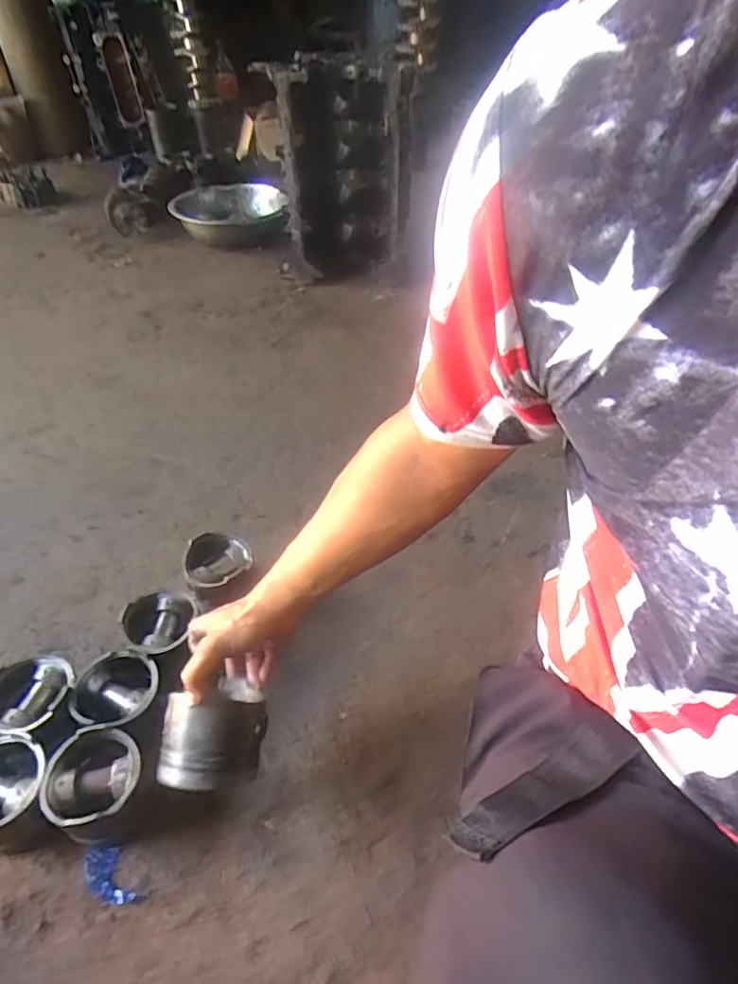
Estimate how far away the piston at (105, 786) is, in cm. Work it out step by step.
Endpoints: (40, 787), (154, 787)
Actual size: about 12.1 cm
Size in pixels = 154 - 40 = 114 px
Focal length: about 570 px
Distance from the camera = focal length * actual size / size in pixels = 570 * 12.1 / 114 = 60.5 cm
